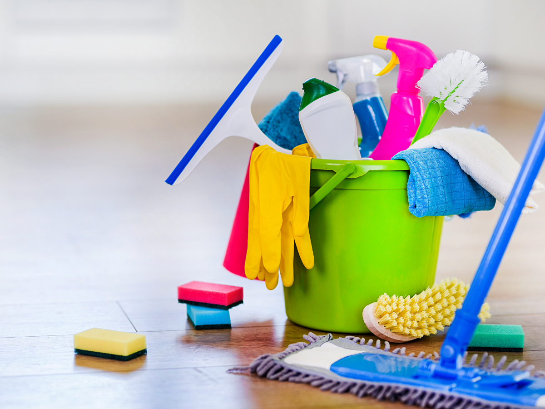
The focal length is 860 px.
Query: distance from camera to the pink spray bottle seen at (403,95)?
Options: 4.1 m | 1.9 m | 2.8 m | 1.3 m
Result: 1.3 m
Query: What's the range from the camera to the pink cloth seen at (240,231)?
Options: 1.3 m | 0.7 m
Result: 1.3 m
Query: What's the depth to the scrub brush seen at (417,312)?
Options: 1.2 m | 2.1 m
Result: 1.2 m
